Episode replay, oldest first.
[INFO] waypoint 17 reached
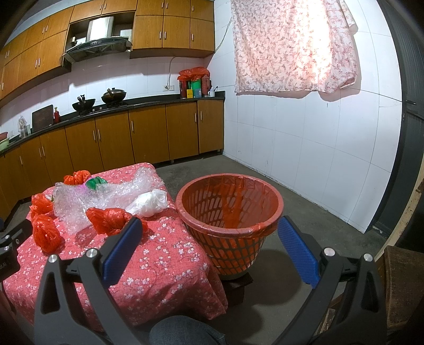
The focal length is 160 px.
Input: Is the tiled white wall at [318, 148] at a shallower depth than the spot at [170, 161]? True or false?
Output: true
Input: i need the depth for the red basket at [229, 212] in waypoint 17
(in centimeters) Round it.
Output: approximately 58 centimeters
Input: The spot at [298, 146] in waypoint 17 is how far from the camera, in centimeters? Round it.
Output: approximately 119 centimeters
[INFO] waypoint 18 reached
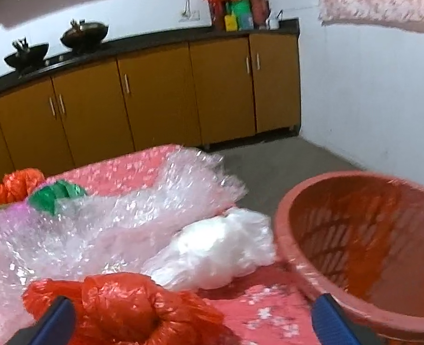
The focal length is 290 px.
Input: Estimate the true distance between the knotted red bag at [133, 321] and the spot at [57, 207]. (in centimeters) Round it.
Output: approximately 15 centimeters
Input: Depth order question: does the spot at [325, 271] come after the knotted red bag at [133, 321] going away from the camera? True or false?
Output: true
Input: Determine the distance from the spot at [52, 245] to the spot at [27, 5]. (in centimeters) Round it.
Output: approximately 222 centimeters
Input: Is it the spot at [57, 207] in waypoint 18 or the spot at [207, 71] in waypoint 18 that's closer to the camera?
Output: the spot at [57, 207] in waypoint 18
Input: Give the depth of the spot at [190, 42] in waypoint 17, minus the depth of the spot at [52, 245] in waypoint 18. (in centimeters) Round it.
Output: 138 centimeters
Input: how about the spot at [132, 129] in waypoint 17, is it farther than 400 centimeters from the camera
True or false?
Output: false
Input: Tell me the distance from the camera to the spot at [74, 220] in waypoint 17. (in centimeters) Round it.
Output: approximately 24 centimeters
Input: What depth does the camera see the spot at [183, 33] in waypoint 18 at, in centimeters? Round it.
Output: approximately 202 centimeters
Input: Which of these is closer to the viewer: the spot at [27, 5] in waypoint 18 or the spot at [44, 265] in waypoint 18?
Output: the spot at [44, 265] in waypoint 18
